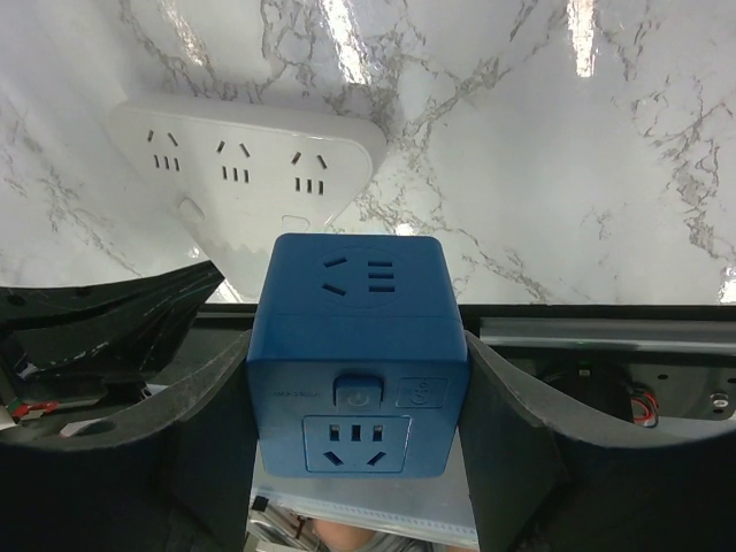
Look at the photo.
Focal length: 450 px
Operator: Hey, how wide's the blue plug cube (metres)?
Robot: 0.057
